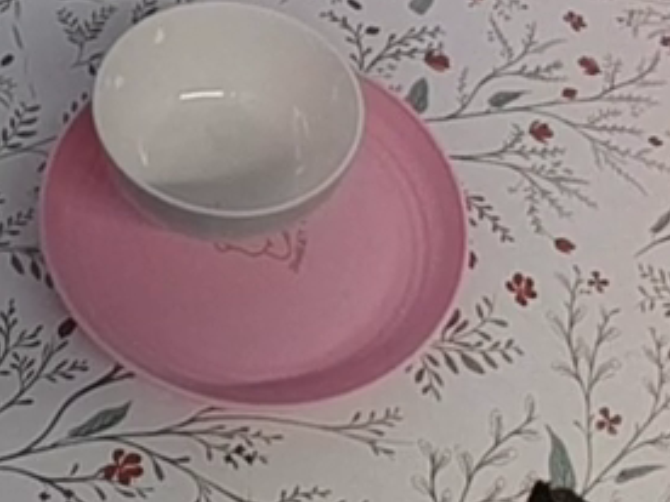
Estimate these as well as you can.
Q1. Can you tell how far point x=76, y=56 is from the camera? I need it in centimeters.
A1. 42.7 cm

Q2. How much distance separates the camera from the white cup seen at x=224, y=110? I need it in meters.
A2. 0.388 m

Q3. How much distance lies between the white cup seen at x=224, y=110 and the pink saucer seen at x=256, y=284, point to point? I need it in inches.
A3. 3.3 in

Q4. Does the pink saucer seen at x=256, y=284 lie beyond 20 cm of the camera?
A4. Yep

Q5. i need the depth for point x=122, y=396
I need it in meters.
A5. 0.342 m

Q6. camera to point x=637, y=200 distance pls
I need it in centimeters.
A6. 45.7 cm

